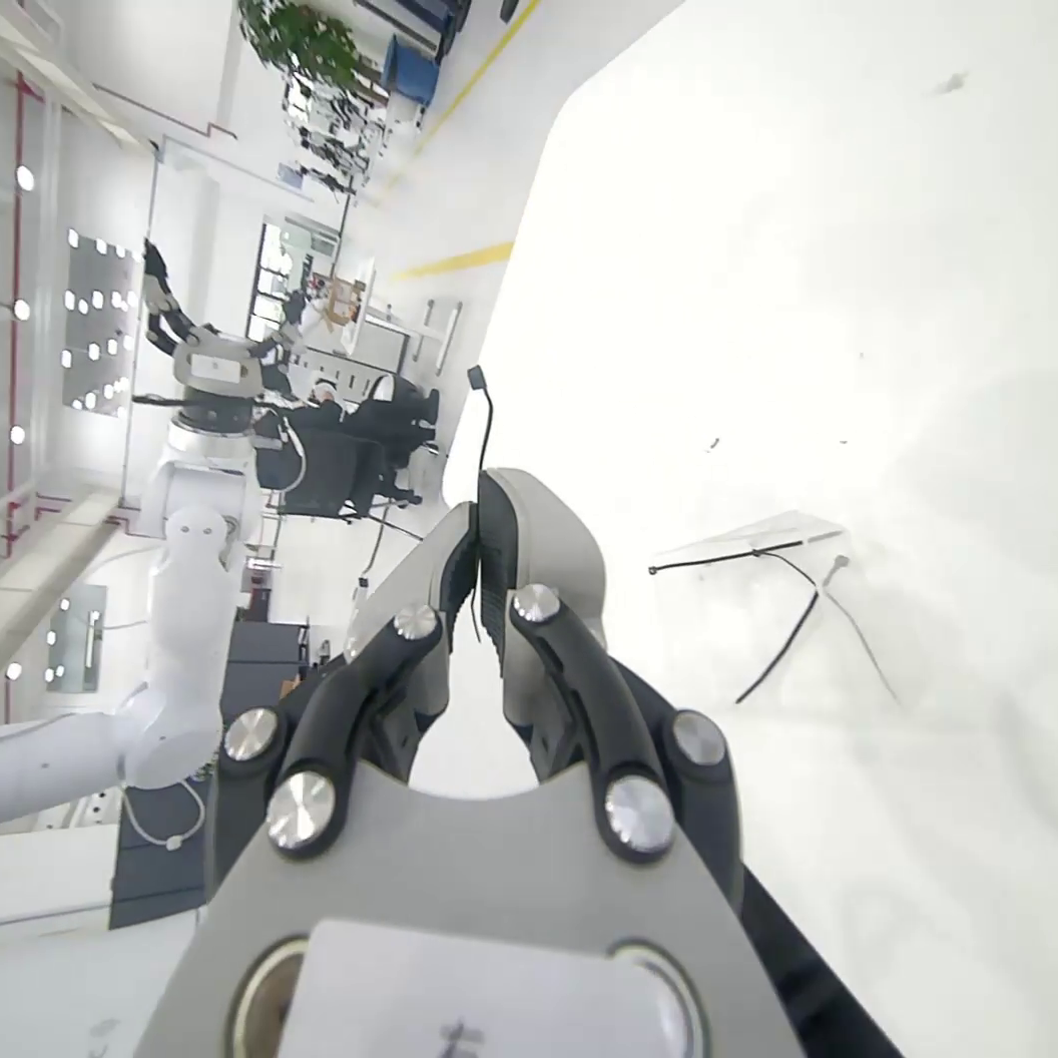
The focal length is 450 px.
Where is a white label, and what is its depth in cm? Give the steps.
Pixel: (374, 990)
Edge pixels: (297, 989), (663, 989)
Size in the image = 663 − 297 = 366 px
Actual size ≈ 3.6 cm
Depth = focal length × actual size / size in the image = 450 × 3.6 / 366 = 4.4 cm
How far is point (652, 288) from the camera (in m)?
0.391
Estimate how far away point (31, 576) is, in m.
5.221
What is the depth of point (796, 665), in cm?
24.0
